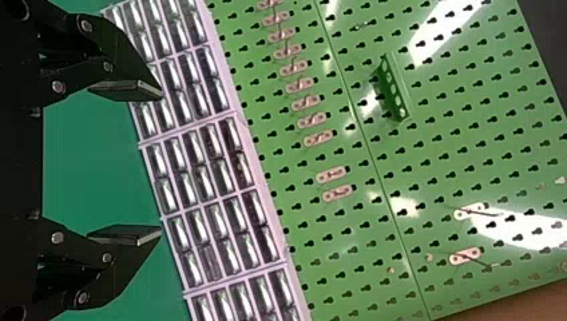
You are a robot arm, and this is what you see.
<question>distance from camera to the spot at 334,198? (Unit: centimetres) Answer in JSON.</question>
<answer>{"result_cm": 74.3}</answer>
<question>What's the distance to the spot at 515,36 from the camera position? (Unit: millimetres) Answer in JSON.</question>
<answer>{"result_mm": 740}</answer>
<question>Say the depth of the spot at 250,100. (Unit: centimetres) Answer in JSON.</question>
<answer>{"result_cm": 77.3}</answer>
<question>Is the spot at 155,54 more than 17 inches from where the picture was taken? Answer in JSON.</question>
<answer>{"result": true}</answer>
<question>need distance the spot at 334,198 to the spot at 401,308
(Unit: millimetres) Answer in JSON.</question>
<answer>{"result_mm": 317}</answer>
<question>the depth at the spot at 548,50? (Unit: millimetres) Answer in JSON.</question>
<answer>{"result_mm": 797}</answer>
